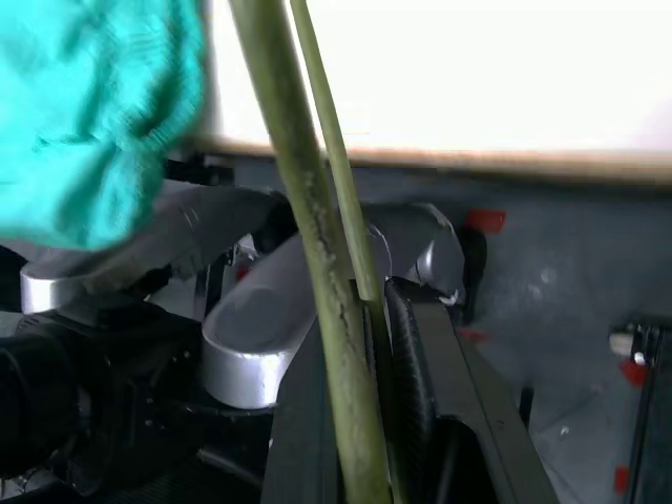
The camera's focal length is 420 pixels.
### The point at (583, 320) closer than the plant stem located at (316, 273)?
no

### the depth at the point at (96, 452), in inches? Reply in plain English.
Measured from the camera, the point at (96, 452) is 9.6 in away.

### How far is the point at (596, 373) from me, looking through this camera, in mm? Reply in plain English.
The camera sees the point at (596, 373) at a depth of 737 mm.

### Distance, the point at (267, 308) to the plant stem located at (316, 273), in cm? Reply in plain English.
The estimated distance from the plant stem located at (316, 273) to the point at (267, 308) is 22.5 cm.

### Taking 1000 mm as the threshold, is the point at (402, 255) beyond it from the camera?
no

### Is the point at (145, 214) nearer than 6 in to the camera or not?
no

